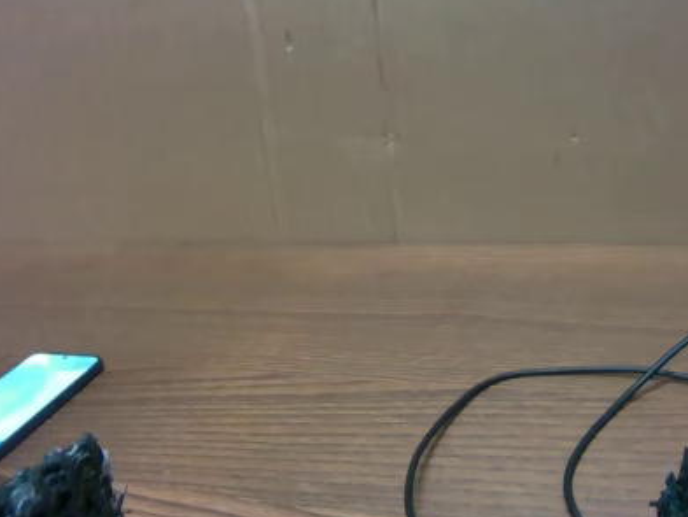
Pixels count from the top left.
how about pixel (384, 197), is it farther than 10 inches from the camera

yes

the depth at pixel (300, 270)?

624 millimeters

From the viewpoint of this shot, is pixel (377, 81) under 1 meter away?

yes

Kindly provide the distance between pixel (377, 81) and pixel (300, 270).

216 millimeters

